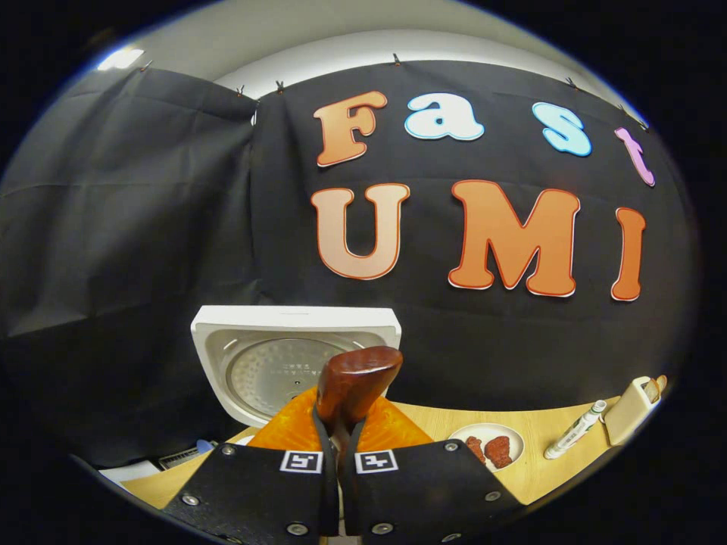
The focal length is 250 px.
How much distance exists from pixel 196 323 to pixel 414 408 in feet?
2.106

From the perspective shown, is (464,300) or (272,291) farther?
(272,291)

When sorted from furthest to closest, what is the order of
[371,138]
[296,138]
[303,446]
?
[296,138] → [371,138] → [303,446]

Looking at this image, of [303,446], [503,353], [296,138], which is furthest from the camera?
[296,138]

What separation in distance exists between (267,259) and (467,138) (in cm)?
79.6

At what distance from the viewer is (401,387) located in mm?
735

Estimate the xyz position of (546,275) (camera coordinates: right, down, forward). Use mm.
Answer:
(502, 7, 523)

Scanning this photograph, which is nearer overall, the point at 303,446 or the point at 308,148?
the point at 303,446

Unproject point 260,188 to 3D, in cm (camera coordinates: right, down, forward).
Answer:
(-36.8, -34.9, 77.6)

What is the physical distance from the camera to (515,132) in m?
0.498

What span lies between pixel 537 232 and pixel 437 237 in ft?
0.964

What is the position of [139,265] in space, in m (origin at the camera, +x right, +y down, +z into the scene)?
(-0.522, -0.023, 0.388)

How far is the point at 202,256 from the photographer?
1.906 ft

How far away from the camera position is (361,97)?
0.646 m

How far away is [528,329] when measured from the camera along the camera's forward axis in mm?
552

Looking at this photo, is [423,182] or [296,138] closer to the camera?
[423,182]

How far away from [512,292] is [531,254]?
128 millimetres

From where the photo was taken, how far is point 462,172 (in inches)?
23.13

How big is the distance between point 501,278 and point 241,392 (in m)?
0.651

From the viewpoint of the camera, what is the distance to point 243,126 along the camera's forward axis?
65.7 cm

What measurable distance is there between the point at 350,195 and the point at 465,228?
36.6cm

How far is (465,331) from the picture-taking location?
0.638 m

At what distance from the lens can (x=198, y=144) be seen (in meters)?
0.503
